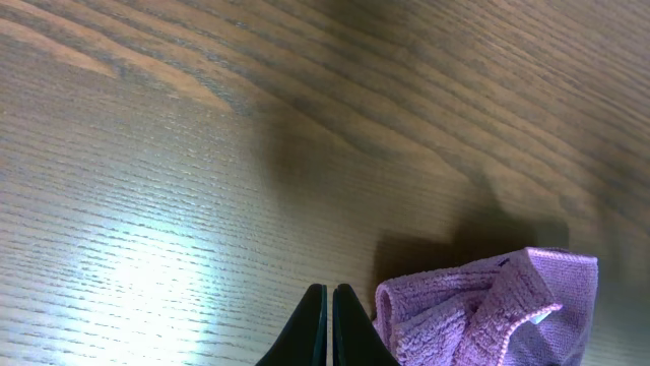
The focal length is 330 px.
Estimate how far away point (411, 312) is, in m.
0.18
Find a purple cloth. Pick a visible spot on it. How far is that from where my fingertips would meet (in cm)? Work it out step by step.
Where the fingertips would meet: at (324, 300), depth ≈ 9.5 cm
Purple cloth: at (459, 314), depth ≈ 16.9 cm
Ahead = object depth − fingertip depth = 16.9 − 9.5 = 7.4 cm
Right of the fingertips ≈ 6.9 cm
Down from the fingertips ≈ 3.4 cm
Straight-line distance = √(ahead² + right² + down²) = √(7.4² + 6.9² + 3.4²) = 10.7 cm
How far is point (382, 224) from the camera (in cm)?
21.2
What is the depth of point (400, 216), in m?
0.21
